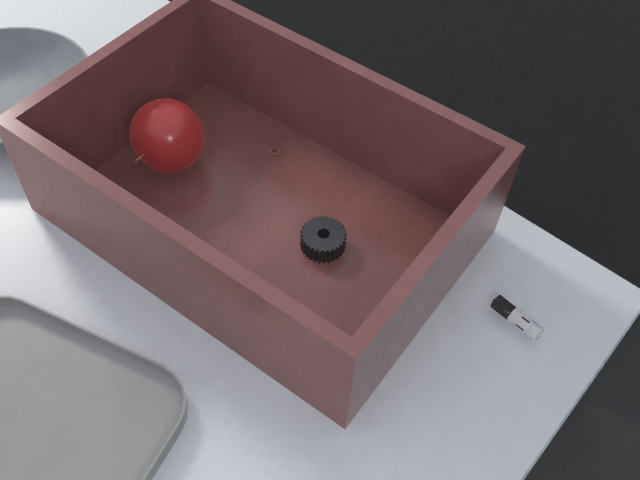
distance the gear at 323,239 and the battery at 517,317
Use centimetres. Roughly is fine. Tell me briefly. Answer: The straight-line distance between the gear at 323,239 and the battery at 517,317 is 19cm.
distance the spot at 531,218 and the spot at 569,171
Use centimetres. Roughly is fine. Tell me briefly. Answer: The straight-line distance between the spot at 531,218 and the spot at 569,171 is 14cm.
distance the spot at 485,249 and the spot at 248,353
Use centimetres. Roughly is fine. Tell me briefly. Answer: The straight-line distance between the spot at 485,249 and the spot at 248,353 is 26cm.
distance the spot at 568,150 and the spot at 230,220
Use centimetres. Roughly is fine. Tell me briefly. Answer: The straight-line distance between the spot at 568,150 and the spot at 230,220 is 58cm.
